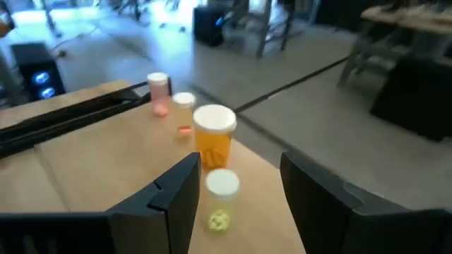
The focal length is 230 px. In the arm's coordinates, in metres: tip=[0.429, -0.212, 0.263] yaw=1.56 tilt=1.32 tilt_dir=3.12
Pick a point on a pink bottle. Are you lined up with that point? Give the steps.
Pink bottle: at (158, 93)
Where the gripper would land if lowered straight down: below the image
Gap right in the image ~ -0.098 m
Gap up in the image ~ 0.203 m
Image right, in the arm's axes = (cos(yaw), sin(yaw)) = (cos(1.56), sin(1.56)) = (0.011, 1.000)
Image up, in the arm's axes = (-sin(yaw), cos(yaw)) = (-1.000, 0.011)
Move = gap right * image right + gap up * image up = -0.098 * (0.011, 1.000) + 0.203 * (-1.000, 0.011) = (-0.204, -0.096) m
Goal = tip + move = (0.429, -0.212) + (-0.204, -0.096) = (0.225, -0.308) m
Length of the move = sqrt((-0.204)**2 + (-0.096)**2) = 0.225 m
Lined up (within 0.02 m)? 0.225 >= 0.02, so no
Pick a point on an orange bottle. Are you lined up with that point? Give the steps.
Orange bottle: at (212, 141)
Where the gripper would land if lowered straight down: below the image
Gap right in the image ~ -0.018 m
Gap up in the image ~ 0.102 m
Image right, in the arm's axes = (cos(yaw), sin(yaw)) = (cos(1.56), sin(1.56)) = (0.011, 1.000)
Image up, in the arm's axes = (-sin(yaw), cos(yaw)) = (-1.000, 0.011)
Move = gap right * image right + gap up * image up = -0.018 * (0.011, 1.000) + 0.102 * (-1.000, 0.011) = (-0.102, -0.017) m
Goal = tip + move = (0.429, -0.212) + (-0.102, -0.017) = (0.327, -0.229) m
Length of the move = sqrt((-0.102)**2 + (-0.017)**2) = 0.103 m
Lined up (within 0.02 m)? 0.103 >= 0.02, so no
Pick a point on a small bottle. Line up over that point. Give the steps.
Small bottle: at (183, 109)
Where the gripper would land if lowered straight down: below the image
Gap right in the image ~ -0.056 m
Gap up in the image ~ 0.151 m
Image right, in the arm's axes = (cos(yaw), sin(yaw)) = (cos(1.56), sin(1.56)) = (0.011, 1.000)
Image up, in the arm's axes = (-sin(yaw), cos(yaw)) = (-1.000, 0.011)
Move = gap right * image right + gap up * image up = -0.056 * (0.011, 1.000) + 0.151 * (-1.000, 0.011) = (-0.152, -0.054) m
Goal = tip + move = (0.429, -0.212) + (-0.152, -0.054) = (0.277, -0.266) m
Length of the move = sqrt((-0.152)**2 + (-0.054)**2) = 0.161 m
Lined up before moving (within 0.02 m)? 0.161 >= 0.02, so no
